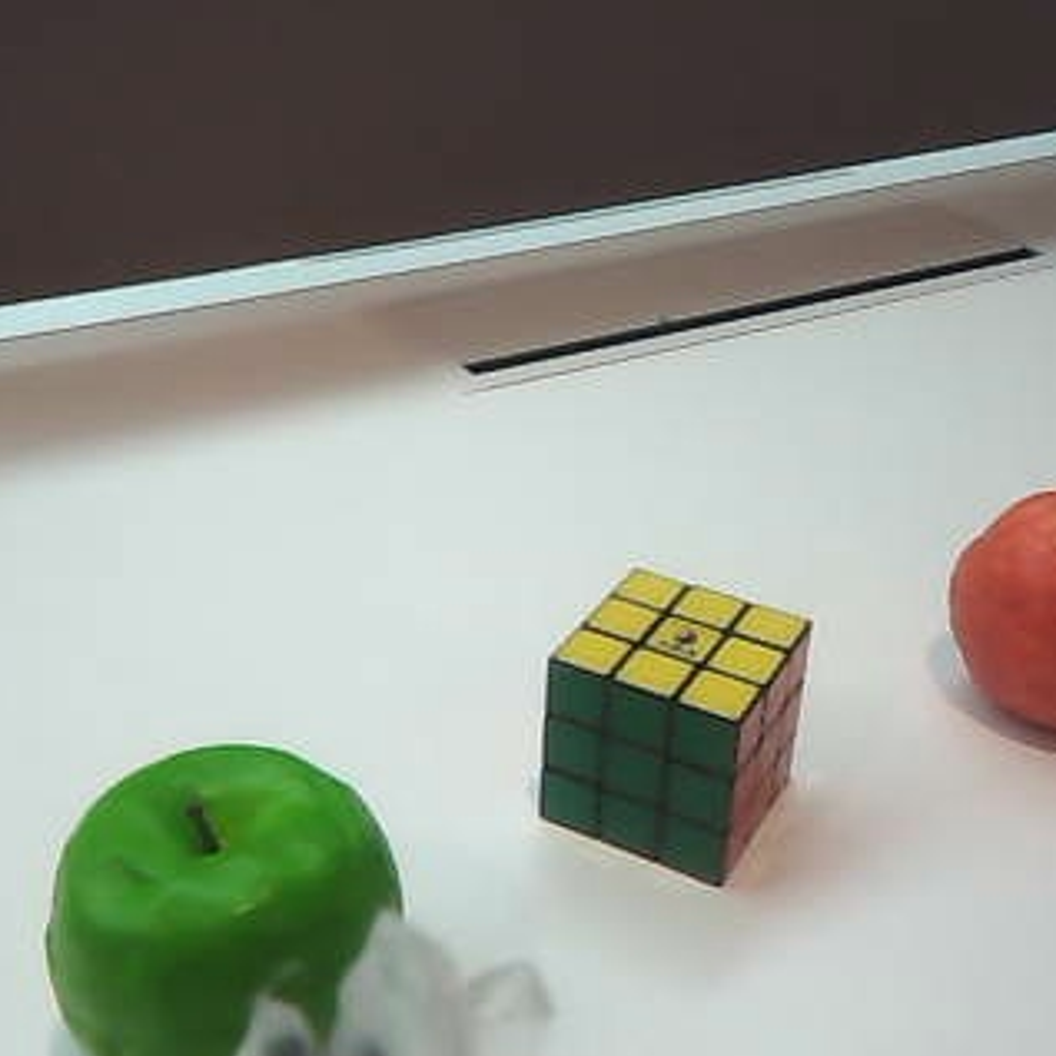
Someone sees this photo directly on a screen. Which half, left or right, should they look at to find the apple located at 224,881?
left

From the camera's perspective, is 'to the right of the cube located at 675,689' a wrong description of where the apple is?
yes

